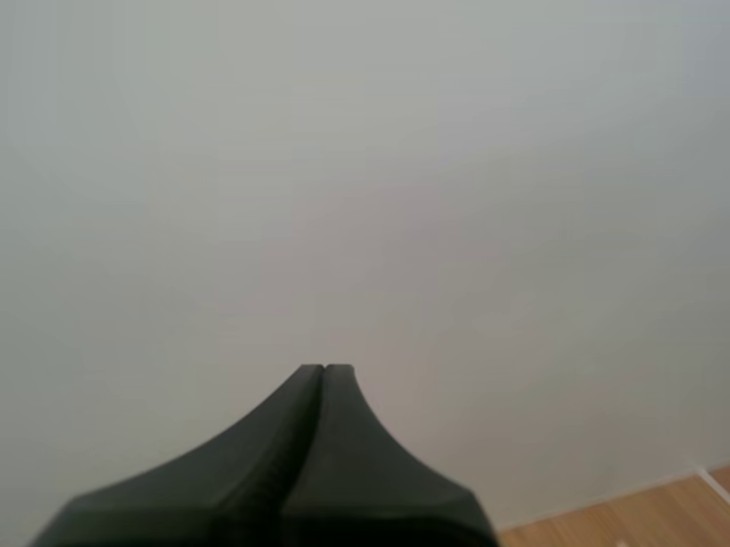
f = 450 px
(1) Next: point (640, 362) or point (676, 117), which is closer to the camera?
Solution: point (676, 117)
(2) Range to point (22, 490) in inches?
Solution: Close to 17.1 in.
(3) Between point (243, 202) and point (583, 421), how far is it in inches?
Solution: The distance is about 18.1 in.
(4) So how far is point (22, 490) from point (676, 117) in inches?
Solution: I get 27.4 in.
